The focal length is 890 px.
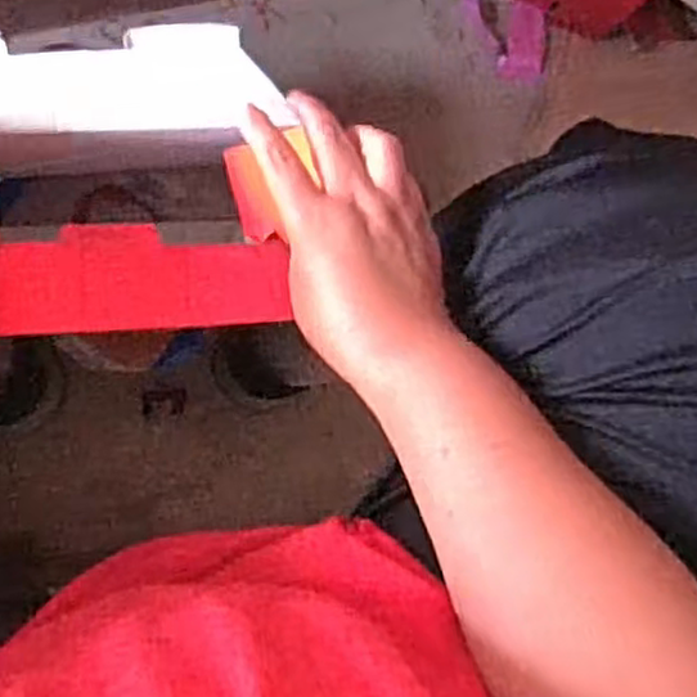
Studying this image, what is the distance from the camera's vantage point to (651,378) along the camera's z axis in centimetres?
43.8

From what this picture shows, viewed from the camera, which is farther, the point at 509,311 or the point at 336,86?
the point at 336,86

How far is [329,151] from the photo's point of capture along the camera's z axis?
0.478m

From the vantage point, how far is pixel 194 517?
0.741 meters

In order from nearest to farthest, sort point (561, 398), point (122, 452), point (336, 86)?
point (561, 398), point (122, 452), point (336, 86)

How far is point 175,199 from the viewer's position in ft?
2.253

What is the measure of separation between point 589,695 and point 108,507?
43.2cm

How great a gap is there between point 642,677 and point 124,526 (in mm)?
443

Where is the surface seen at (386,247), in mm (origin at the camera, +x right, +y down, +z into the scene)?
(18, -54, 470)

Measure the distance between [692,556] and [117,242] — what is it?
1.114 feet

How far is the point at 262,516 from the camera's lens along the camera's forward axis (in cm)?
75.3

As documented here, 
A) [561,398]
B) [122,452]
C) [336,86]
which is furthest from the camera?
[336,86]

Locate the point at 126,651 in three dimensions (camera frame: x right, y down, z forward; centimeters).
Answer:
(-9.3, 12.1, 38.1)

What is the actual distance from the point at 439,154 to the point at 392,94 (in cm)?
7.9

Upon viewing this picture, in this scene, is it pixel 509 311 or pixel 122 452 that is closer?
pixel 509 311

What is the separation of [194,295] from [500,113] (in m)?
0.482

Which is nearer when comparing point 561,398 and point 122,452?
point 561,398

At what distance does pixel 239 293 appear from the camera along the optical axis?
0.561 metres

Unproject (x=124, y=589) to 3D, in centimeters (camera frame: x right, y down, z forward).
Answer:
(-11.1, 11.4, 44.6)

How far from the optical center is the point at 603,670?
0.384 meters

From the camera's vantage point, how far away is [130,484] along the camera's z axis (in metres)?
0.721

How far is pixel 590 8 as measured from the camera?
0.843m

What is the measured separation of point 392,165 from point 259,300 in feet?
0.434
